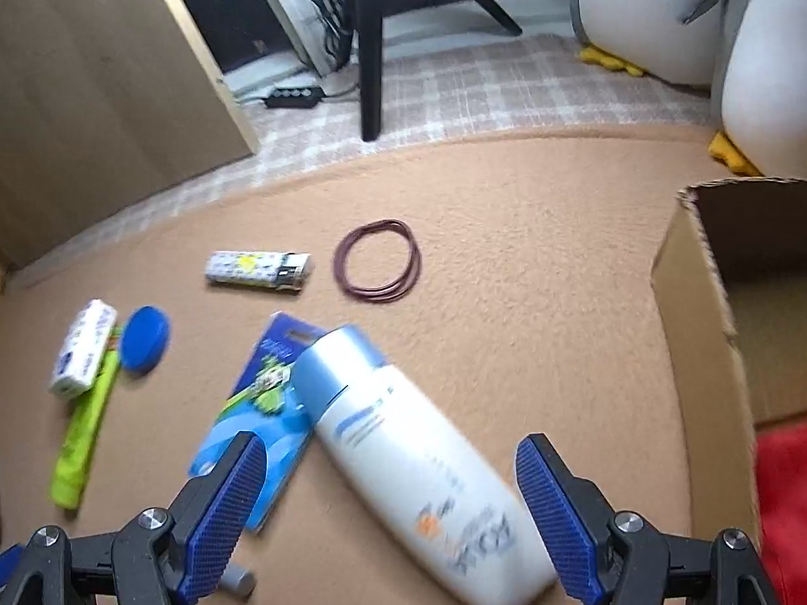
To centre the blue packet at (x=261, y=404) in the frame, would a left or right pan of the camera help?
left
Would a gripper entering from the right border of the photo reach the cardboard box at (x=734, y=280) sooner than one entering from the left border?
yes
